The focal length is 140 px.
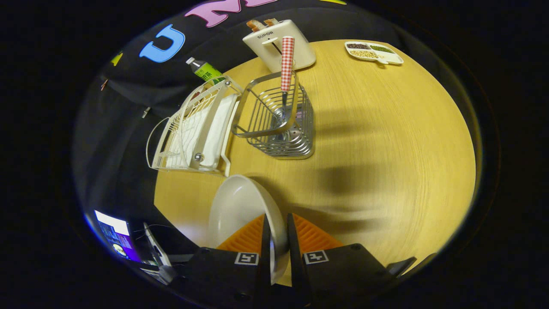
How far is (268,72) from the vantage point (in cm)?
34.2

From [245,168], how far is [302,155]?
0.383ft

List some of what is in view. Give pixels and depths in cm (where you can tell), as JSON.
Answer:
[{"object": "spoon", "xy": [287, 73], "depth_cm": 13.7}, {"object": "wire basket", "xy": [279, 124]}, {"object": "white plate", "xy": [240, 210]}, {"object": "lit screen", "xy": [113, 238]}, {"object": "green-labelled bottle", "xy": [204, 70], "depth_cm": 31.6}, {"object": "white dish rack", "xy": [193, 129], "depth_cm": 41.8}]

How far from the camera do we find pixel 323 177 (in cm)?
18.9

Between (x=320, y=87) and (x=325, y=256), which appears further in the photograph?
(x=320, y=87)

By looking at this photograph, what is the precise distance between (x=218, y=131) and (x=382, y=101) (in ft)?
1.18

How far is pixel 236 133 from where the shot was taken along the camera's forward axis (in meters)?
0.15

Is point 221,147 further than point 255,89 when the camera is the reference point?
No

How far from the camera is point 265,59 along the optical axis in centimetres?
24.4

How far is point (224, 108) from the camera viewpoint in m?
0.35

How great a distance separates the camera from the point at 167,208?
40.5 centimetres

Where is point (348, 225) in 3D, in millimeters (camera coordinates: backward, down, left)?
(-150, 99, -92)

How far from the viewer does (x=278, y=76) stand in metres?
0.15

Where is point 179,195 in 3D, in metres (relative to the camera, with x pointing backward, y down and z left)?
(-0.364, 0.134, 0.327)

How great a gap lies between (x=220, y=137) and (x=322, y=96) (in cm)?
23.6

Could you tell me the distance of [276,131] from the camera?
0.13m

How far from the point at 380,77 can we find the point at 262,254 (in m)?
0.36

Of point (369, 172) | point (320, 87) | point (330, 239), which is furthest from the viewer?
point (320, 87)
